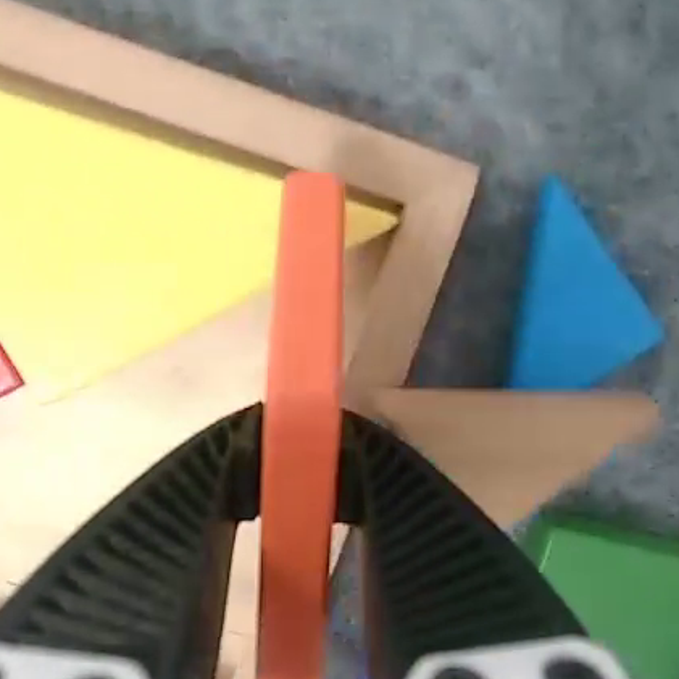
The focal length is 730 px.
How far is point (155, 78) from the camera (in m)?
0.117
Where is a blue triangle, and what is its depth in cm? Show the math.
Position in the image: (584, 318)
Endpoints: (526, 281), (641, 297)
Apparent size = sqrt((641 - 526)**2 + (297 - 281)**2) = 116 px
Physical size ~ 1.9 cm
Depth = focal length * physical size / apparent size = 730 * 1.9 / 116 = 12.0 cm
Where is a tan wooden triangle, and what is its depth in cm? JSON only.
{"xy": [510, 447], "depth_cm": 12.3}
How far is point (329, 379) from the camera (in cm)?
9.4
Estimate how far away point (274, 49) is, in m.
0.126
